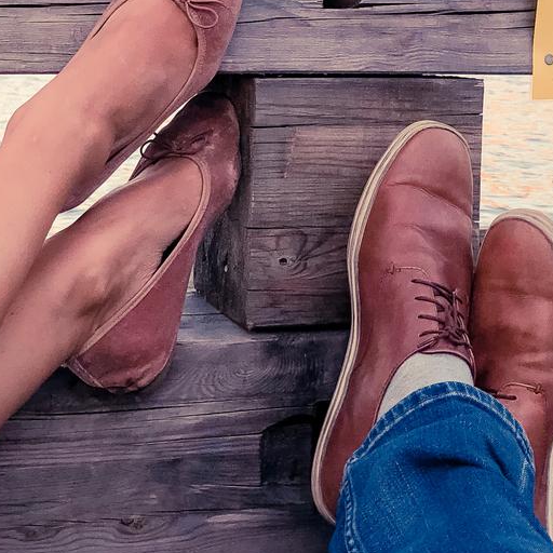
1. How much length does the white rubber sole at (352, 296) have? Measure in inches.
11.1 inches.
2. The brown leather shoe at (401, 283) length? Measure in inches.
11.4 inches.
3. Need depth of the jeans cuff at (437, 401) from the camera. Measure in inches.
40.1 inches.
